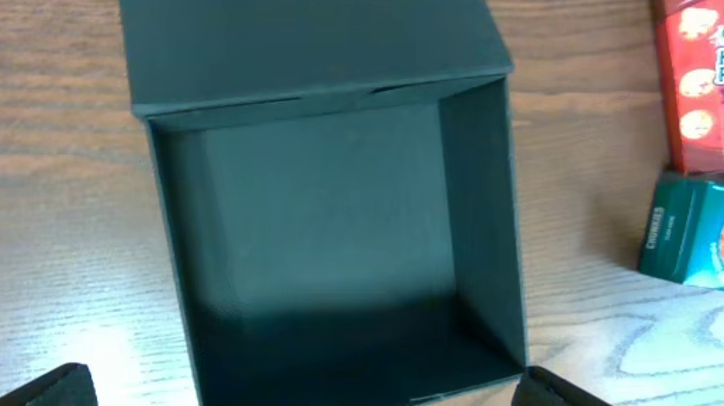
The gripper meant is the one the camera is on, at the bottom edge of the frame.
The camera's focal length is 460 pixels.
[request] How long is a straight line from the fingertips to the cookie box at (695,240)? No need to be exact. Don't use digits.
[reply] Thirty-eight centimetres
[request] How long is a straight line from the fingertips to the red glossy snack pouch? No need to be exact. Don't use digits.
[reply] Forty centimetres
